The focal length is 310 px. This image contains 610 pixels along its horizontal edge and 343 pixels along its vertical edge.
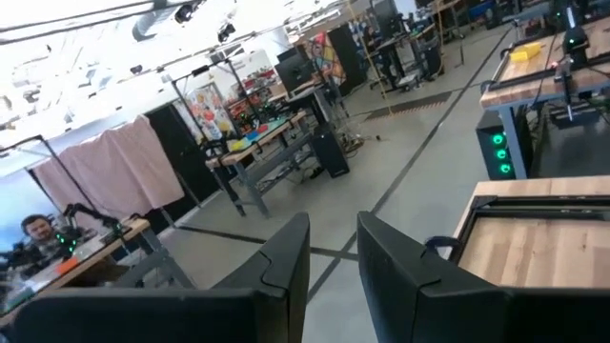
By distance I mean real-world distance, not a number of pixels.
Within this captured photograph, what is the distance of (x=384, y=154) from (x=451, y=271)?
3.94 metres

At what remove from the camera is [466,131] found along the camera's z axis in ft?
11.35

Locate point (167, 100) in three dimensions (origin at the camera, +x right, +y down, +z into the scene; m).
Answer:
(-2.309, -1.216, 5.077)

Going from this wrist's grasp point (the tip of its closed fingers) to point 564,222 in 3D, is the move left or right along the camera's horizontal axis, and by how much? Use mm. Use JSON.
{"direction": "right", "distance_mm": 597}

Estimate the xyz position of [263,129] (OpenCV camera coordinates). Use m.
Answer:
(-0.527, -0.545, 3.747)

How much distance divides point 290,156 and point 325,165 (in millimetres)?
457

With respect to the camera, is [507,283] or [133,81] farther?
[133,81]

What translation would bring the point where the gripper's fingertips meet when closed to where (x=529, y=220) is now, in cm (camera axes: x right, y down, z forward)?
(55.3, 9.9, 66.4)

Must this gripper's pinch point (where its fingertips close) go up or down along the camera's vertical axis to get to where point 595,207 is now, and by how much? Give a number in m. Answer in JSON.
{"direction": "down", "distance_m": 0.057}

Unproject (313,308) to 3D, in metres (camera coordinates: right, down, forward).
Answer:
(0.041, 0.899, 2.063)

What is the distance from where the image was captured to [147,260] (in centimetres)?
265.9

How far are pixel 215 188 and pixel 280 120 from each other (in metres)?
2.34

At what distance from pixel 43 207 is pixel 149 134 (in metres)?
1.53

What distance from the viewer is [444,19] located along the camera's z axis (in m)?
6.21

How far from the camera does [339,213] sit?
120.72 inches

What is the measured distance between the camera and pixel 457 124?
147.73 inches

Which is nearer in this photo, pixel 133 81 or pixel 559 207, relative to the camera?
pixel 559 207

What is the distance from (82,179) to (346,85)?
4.74 m

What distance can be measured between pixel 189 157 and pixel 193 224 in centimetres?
116.2

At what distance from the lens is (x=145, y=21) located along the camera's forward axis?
4.38m

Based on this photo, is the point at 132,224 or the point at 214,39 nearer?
the point at 132,224

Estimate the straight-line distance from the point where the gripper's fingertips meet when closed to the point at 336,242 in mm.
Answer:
2607

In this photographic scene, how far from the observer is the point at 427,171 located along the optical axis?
9.936ft

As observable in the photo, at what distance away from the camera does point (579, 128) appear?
91.38 inches

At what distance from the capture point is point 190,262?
359.0cm

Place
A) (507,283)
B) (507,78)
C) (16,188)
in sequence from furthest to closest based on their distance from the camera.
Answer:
(16,188) > (507,78) > (507,283)

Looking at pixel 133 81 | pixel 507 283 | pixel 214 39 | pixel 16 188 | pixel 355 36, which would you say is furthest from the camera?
pixel 355 36
